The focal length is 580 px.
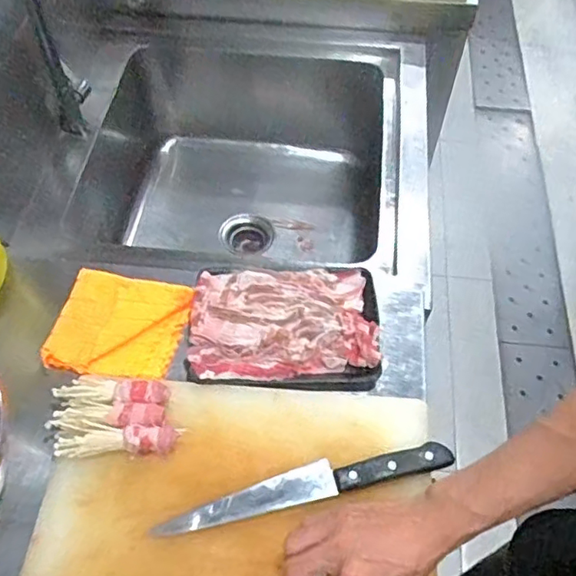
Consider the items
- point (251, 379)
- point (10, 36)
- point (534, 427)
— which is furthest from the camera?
point (10, 36)

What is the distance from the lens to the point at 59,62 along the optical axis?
0.932 metres

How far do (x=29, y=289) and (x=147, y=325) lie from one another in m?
0.225

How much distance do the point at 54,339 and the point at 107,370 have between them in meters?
0.077

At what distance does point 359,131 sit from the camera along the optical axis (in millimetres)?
1241

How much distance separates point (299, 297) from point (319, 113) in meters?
0.658

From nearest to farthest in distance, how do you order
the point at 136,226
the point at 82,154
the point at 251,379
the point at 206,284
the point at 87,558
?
the point at 87,558 < the point at 251,379 < the point at 206,284 < the point at 82,154 < the point at 136,226

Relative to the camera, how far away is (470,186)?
1799 mm

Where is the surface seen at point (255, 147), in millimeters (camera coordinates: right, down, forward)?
(-74, -314, 1304)

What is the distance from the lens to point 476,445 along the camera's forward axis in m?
1.405

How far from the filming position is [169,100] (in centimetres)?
123.7

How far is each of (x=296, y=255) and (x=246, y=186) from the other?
0.683ft

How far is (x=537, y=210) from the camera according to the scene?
1.864m

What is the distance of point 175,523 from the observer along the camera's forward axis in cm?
56.0

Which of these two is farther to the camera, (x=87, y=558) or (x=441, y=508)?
(x=87, y=558)

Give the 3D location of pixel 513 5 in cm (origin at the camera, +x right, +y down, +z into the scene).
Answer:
(93.2, -116.7, 242.4)

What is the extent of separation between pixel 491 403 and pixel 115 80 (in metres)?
1.154

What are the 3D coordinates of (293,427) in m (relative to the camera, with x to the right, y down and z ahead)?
(0.006, 0.151, 0.621)

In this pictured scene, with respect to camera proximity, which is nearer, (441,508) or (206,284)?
(441,508)

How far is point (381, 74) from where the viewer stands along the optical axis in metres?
1.104

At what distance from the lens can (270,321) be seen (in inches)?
26.62

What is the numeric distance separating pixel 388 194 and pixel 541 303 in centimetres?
90.0

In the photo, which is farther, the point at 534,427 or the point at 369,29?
the point at 369,29
